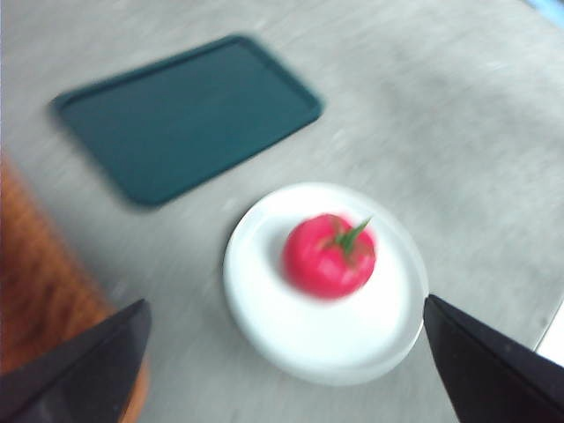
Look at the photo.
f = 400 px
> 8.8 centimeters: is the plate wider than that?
yes
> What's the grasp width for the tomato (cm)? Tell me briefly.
Width-wise, the tomato comes in at 8.0 centimeters.
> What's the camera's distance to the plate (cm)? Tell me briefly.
From where the picture was taken, the plate is about 34.8 centimeters away.
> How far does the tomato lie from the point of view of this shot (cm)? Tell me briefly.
The tomato has a depth from the camera of 32.7 centimeters.
